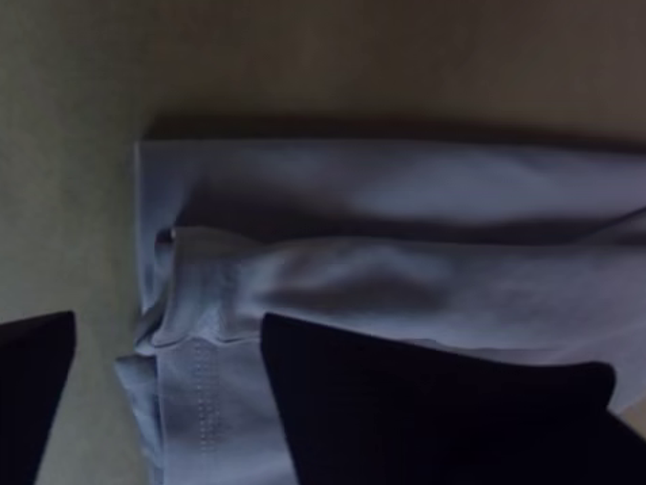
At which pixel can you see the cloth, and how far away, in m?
(415, 190), 0.158 m

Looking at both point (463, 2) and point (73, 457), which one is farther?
point (463, 2)

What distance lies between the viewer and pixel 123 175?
0.132 meters

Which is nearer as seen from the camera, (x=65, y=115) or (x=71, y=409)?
(x=65, y=115)

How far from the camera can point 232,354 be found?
0.139m

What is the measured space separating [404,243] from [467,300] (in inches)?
1.47

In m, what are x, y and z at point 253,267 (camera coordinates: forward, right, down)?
(0.128, -0.019, 0.007)

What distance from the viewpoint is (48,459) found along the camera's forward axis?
145mm

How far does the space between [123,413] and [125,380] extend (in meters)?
0.022

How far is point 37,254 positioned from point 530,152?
0.200 metres

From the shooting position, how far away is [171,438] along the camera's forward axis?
140 mm

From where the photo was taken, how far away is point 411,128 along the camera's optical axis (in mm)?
171

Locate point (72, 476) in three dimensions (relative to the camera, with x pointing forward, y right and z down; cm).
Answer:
(15.1, -9.1, 9.7)

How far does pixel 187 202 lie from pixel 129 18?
0.060m

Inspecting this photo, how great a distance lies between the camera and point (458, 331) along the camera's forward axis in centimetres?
17.1

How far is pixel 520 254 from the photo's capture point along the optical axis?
189mm

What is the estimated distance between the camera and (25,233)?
0.123 meters

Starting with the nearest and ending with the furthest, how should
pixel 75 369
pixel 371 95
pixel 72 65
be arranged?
pixel 72 65
pixel 75 369
pixel 371 95
